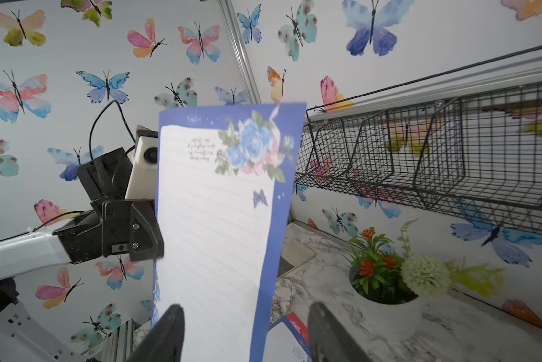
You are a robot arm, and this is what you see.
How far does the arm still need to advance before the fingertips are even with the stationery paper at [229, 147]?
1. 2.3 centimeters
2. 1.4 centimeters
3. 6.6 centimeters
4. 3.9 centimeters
3
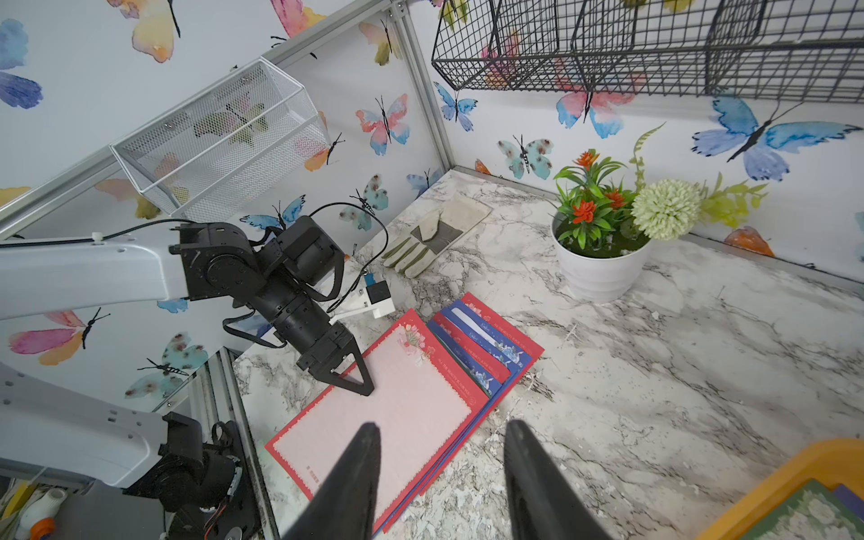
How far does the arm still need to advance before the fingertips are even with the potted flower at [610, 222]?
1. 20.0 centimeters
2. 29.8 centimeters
2
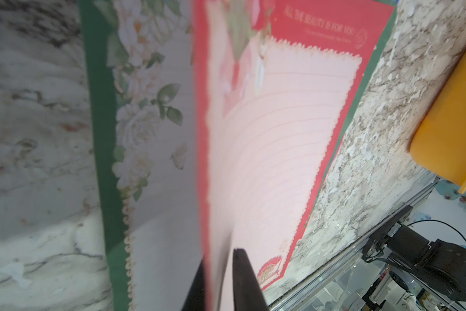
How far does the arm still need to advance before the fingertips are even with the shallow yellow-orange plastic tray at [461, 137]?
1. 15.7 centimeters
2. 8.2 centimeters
1
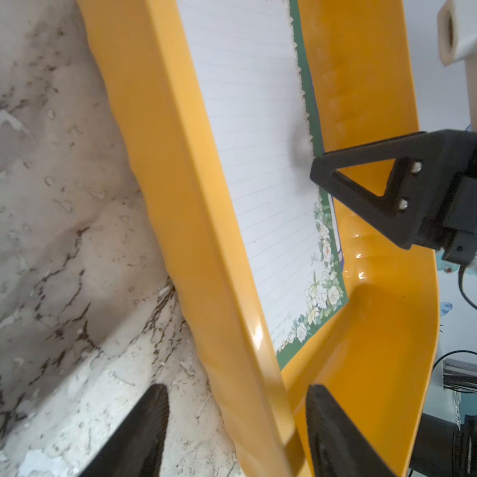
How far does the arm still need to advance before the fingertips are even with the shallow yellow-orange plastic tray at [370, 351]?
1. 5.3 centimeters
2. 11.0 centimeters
2
